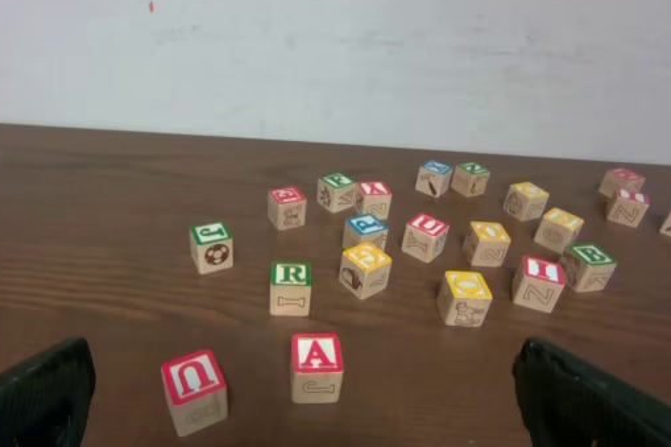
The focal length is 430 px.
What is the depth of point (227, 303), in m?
0.335
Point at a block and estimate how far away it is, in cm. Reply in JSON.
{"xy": [194, 380], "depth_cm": 24.2}
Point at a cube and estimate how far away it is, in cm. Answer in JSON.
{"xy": [463, 301], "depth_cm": 31.6}
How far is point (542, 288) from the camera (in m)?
0.339
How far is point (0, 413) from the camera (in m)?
0.070
